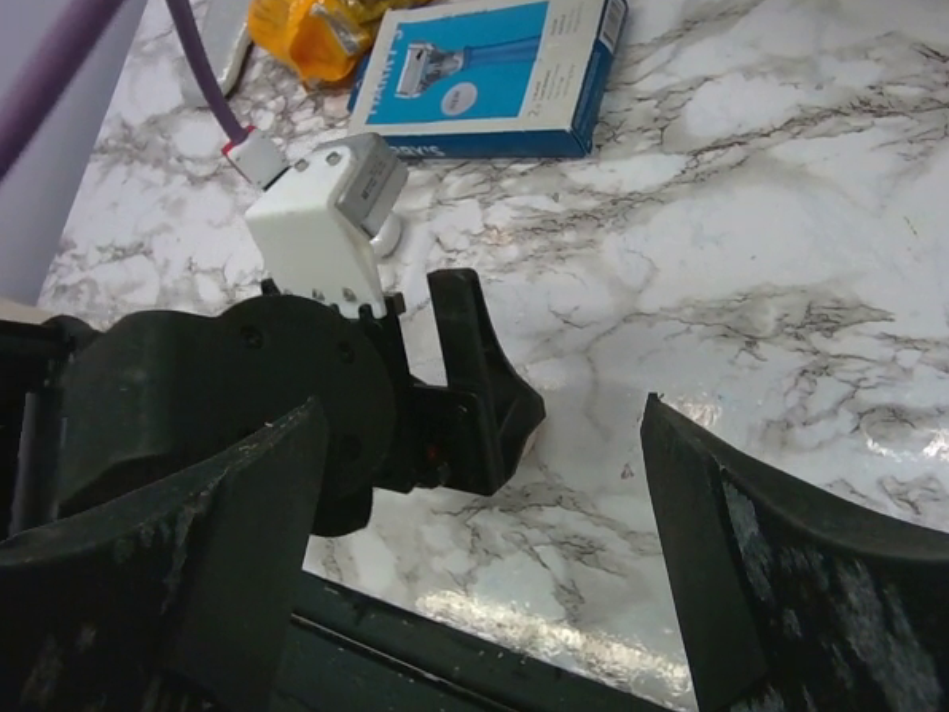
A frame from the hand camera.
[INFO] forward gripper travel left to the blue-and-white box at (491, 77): 0.333 meters
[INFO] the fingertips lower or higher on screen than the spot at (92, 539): higher
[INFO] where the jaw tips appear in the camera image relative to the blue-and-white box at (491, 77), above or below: below
